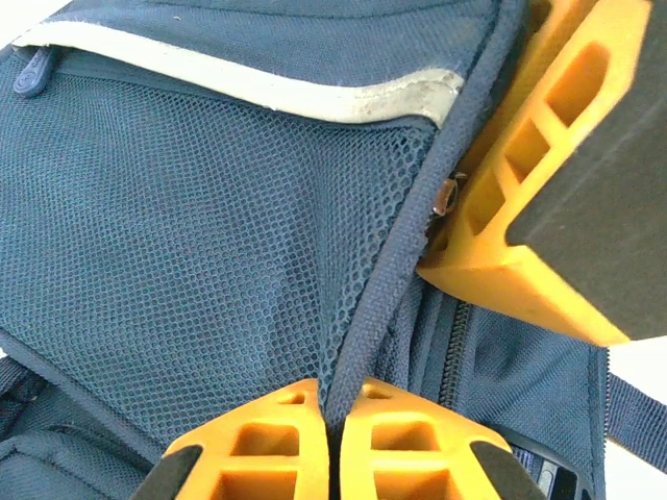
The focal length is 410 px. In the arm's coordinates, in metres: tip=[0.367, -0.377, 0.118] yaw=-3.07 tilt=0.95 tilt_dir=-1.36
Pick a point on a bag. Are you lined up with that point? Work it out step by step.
Bag: pixel (225, 169)
Where the gripper would land if lowered straight down: (332, 395)
Offset right in the image ≈ -0.029 m
Offset up in the image ≈ 0.061 m
Image right, in the arm's axes = (cos(yaw), sin(yaw)) = (cos(-3.07), sin(-3.07)) = (-0.997, -0.072)
Image up, in the arm's axes = (-sin(yaw), cos(yaw)) = (0.072, -0.997)
Move = offset right × image right + offset up × image up = -0.029 × (-0.997, -0.072) + 0.061 × (0.072, -0.997) = (0.033, -0.059) m
New position = tip + move = (0.367, -0.377) + (0.033, -0.059) = (0.400, -0.436) m
Distance to move = √(0.033² + (-0.059)²) = 0.068 m
Lined up (within 0.02 m)? 0.068 ≥ 0.02, so no
